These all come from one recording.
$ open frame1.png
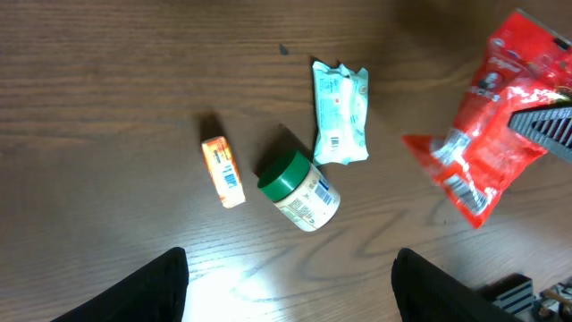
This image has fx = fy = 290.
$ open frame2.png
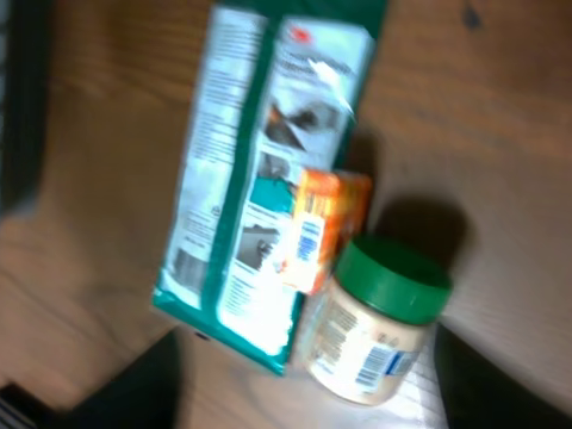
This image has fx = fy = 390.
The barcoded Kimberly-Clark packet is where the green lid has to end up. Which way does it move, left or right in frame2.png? left
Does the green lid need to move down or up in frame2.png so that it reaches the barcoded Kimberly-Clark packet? up
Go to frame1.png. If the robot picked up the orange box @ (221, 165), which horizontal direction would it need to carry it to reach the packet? right
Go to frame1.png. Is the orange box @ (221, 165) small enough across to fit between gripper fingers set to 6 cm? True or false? true
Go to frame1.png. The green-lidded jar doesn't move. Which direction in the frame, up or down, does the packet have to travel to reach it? down
